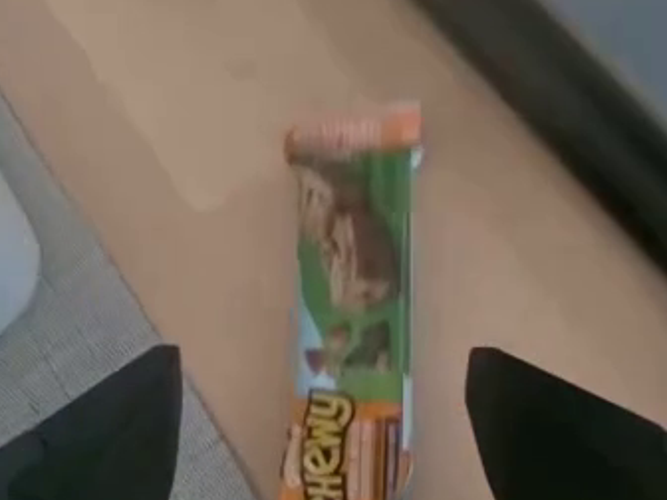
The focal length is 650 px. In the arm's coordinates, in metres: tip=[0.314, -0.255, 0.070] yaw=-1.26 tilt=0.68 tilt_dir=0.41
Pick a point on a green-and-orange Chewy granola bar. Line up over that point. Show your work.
Green-and-orange Chewy granola bar: pixel (352, 393)
Where the gripper would land: (321, 436)
Offset right in the picture ≈ 0.009 m
Offset up in the picture ≈ 0.011 m
Picture right, in the arm's axes = (cos(yaw), sin(yaw)) = (cos(-1.26), sin(-1.26)) = (0.306, -0.952)
Picture up, in the arm's axes = (-sin(yaw), cos(yaw)) = (0.952, 0.306)
Move = offset right · picture right + offset up · picture up = 0.009 · (0.306, -0.952) + 0.011 · (0.952, 0.306) = (0.013, -0.005) m
Goal = tip + move = (0.314, -0.255) + (0.013, -0.005) = (0.327, -0.260) m
Length of the move = √(0.013² + (-0.005)²) = 0.014 m
Lined up before the move (within 0.02 m)? 0.014 < 0.02, so yes
